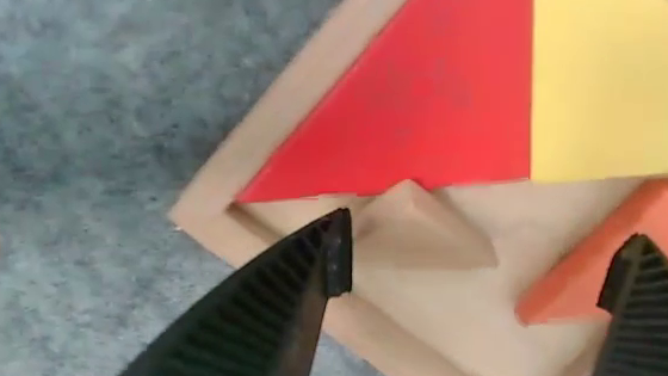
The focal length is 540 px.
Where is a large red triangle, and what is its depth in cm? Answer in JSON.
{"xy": [430, 110], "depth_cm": 12.2}
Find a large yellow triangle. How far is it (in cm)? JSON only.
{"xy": [636, 98], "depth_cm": 12.3}
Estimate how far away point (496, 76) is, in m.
0.12
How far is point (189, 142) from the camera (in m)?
0.13
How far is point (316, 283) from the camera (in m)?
0.11
